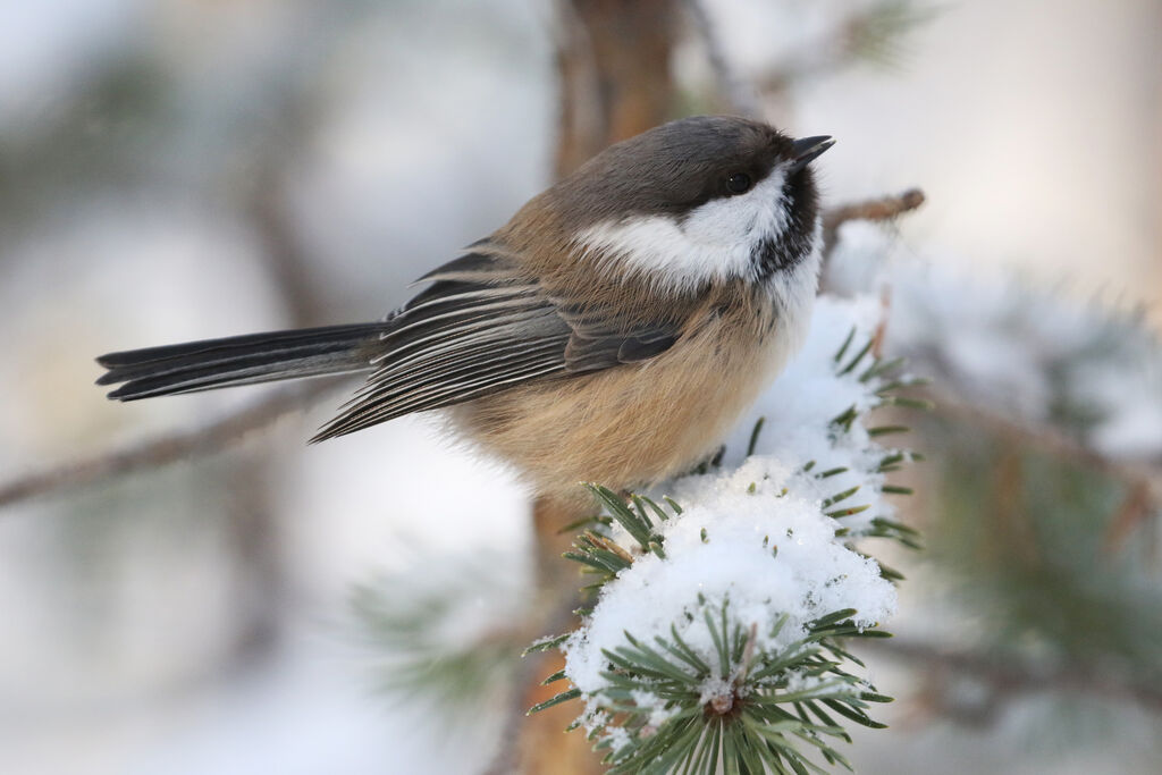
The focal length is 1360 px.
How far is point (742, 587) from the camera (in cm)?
16.0
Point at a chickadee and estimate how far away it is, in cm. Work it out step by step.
Position in the image: (579, 313)
Edge pixels: (114, 395), (817, 244)
Size in the image = sqrt((817 - 114)^2 + (395 - 244)^2) = 719 px
Actual size: about 11.9 cm
Depth = focal length * actual size / size in the image = 1360 * 11.9 / 719 = 22.5 cm
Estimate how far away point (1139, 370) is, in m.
0.247
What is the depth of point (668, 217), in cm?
22.5
